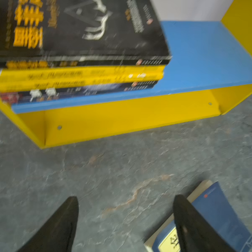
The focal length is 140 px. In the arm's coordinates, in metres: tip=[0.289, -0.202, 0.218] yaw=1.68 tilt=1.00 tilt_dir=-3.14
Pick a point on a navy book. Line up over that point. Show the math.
Navy book: at (224, 217)
Going straight down, the gripper lands at: (103, 209)
Error right in the picture ≈ 0.241 m
Error up in the picture ≈ -0.015 m
Picture right, in the arm's axes = (cos(yaw), sin(yaw)) = (cos(1.68), sin(1.68)) = (-0.109, 0.994)
Picture up, in the arm's axes = (-sin(yaw), cos(yaw)) = (-0.994, -0.109)
Move = error right × picture right + error up × picture up = 0.241 × (-0.109, 0.994) + (-0.015) × (-0.994, -0.109) = (-0.011, 0.241) m
Target = tip + move = (0.289, -0.202) + (-0.011, 0.241) = (0.278, 0.039) m
Length of the move = √((-0.011)² + 0.241²) = 0.241 m
Lined up before moving (within 0.02 m)? 0.241 ≥ 0.02, so no
